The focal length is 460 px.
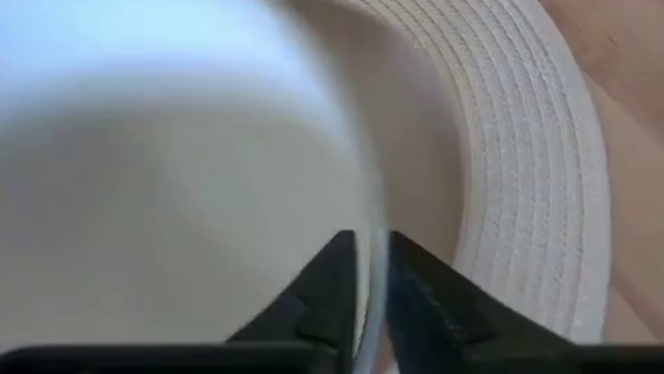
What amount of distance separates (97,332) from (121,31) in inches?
3.74

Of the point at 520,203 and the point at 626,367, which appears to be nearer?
the point at 626,367

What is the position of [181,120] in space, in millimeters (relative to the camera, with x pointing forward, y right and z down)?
(151, -50, -22)

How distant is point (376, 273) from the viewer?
0.10 m

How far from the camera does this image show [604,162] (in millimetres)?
164

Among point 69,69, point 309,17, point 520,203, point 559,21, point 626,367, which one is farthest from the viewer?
point 309,17

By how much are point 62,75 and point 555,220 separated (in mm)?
171

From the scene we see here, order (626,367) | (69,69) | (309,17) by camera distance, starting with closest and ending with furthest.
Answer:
(626,367) → (69,69) → (309,17)

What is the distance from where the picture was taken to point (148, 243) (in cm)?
15.4

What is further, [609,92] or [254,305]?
[609,92]

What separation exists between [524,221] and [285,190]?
86mm

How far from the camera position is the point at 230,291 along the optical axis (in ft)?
0.49

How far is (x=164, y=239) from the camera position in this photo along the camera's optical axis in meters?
0.15

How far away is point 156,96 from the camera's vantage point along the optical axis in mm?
149

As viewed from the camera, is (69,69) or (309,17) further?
(309,17)

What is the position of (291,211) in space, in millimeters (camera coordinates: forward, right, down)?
(143, -13, 8)

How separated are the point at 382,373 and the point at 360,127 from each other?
97mm

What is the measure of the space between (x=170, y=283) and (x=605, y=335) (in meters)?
0.14

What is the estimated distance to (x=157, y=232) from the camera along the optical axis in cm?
15.4

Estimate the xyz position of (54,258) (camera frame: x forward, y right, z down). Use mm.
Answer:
(151, -93, 24)

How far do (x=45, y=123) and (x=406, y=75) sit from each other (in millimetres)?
140

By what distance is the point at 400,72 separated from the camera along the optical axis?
0.20 meters

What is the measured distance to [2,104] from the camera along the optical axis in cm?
13.9
